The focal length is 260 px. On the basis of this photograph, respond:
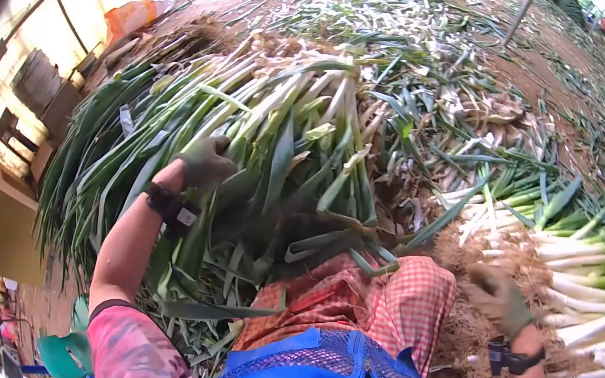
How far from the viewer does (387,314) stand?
1.479 feet

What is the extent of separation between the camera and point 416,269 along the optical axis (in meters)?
0.491

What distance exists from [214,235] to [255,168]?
0.158 meters

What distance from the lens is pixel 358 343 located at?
0.342m

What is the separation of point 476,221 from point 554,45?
353.6cm

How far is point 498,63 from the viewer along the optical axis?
1305 millimetres

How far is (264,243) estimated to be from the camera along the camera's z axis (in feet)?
1.656

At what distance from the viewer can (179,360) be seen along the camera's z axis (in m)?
0.200

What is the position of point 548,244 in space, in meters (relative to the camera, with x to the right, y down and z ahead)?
(0.620, 0.134, 0.411)

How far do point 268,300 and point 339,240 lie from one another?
21.4 centimetres

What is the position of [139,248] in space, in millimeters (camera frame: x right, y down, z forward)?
(-235, 78, 300)

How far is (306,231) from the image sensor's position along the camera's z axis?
58.1 cm

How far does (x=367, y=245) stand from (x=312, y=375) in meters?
0.488

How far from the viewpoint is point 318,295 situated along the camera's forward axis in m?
0.523

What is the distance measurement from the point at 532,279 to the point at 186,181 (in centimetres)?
70.5

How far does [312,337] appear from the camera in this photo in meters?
0.319

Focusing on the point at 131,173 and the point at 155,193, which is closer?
the point at 155,193

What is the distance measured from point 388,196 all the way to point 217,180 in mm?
736

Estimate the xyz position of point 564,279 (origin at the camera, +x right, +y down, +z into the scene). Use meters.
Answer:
(0.586, 0.200, 0.316)
